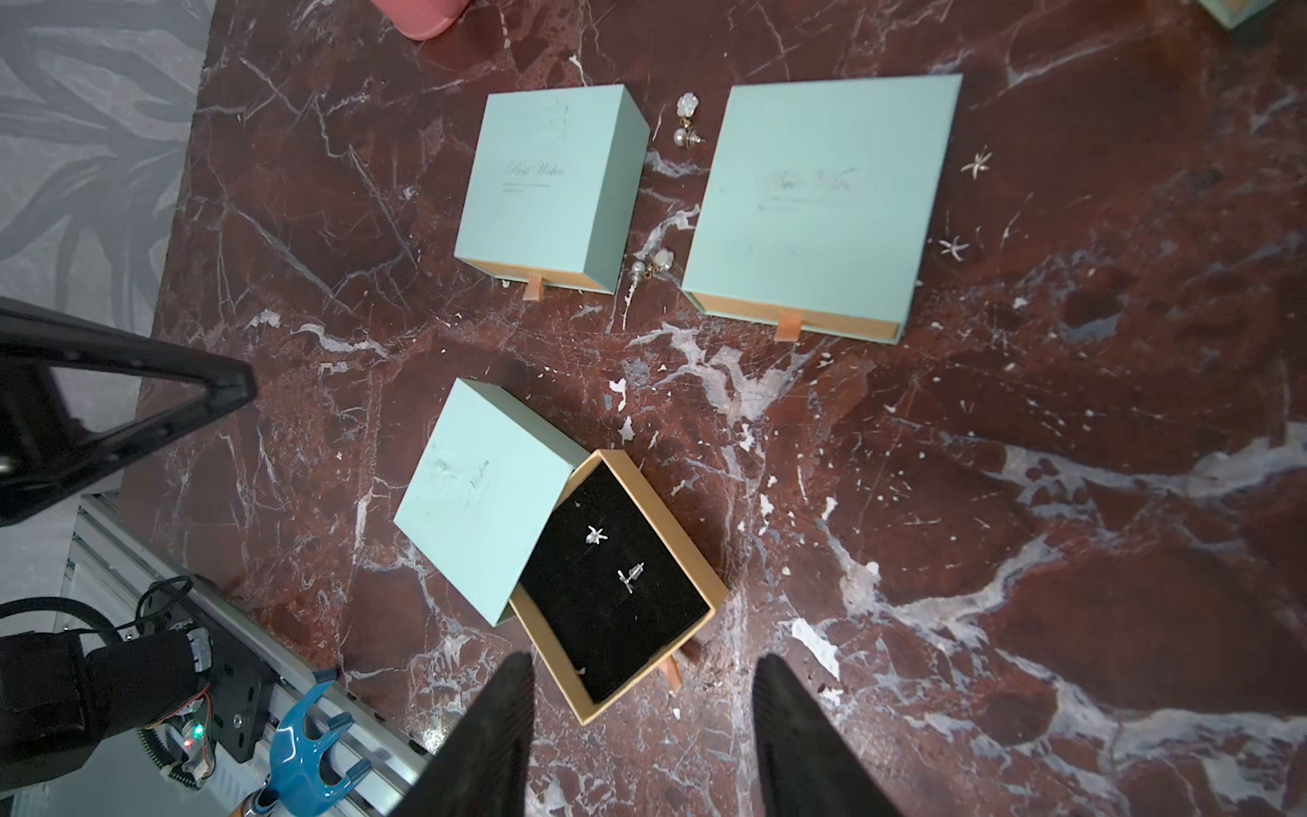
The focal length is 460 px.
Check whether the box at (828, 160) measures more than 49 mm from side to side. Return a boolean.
True
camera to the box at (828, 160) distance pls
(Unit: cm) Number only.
18.8
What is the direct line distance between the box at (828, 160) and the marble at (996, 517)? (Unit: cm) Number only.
15.2
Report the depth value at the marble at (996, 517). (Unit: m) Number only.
0.186
